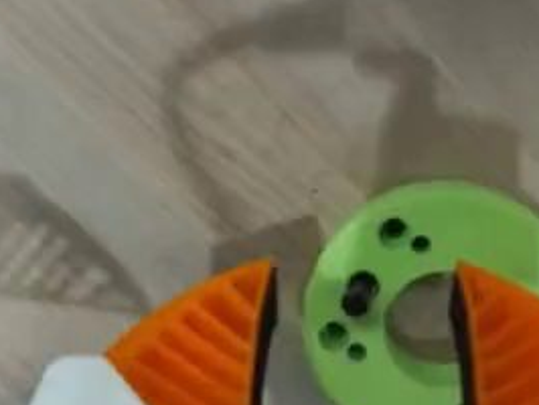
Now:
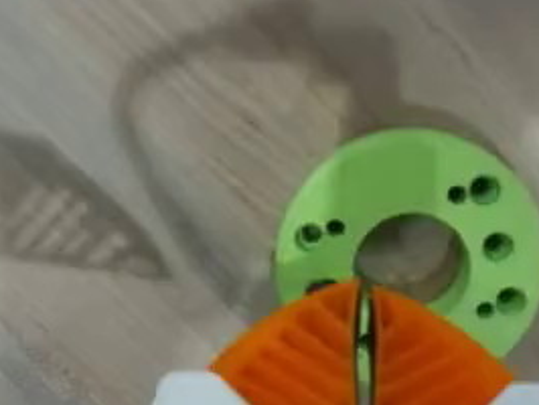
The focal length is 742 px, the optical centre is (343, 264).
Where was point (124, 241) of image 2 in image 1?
[103, 277]
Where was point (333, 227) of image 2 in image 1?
moved
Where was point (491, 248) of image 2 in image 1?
moved
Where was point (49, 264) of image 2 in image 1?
[30, 300]
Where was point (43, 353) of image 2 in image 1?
[27, 390]
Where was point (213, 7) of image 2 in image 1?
[184, 38]
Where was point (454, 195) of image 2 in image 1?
moved
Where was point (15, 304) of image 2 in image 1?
out of view
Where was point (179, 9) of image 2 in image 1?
[150, 41]
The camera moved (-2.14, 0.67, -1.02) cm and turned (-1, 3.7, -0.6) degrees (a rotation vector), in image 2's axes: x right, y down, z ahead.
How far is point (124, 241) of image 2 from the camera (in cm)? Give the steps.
In image 1: (103, 277)
Lens distortion: small
With the camera's turn undone = (103, 277) rotated by (1, -3.7, 0.6) degrees = (49, 261)
Shift in x = 49 - 124 = -75 px
Pixels from centre = 49 - 343 = -294 px
Depth = (focal length * move right - pixels from centre * move ahead) / shift = (742 * (-2.14) - (-294) * (-1.02)) / (-75) = (-1587.88 - 299.88) / (-75) = -1887.76 / (-75) = 25.2 cm
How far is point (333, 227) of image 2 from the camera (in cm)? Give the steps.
In image 1: it moved, so can't triangulate
Depth: about 23.8 cm
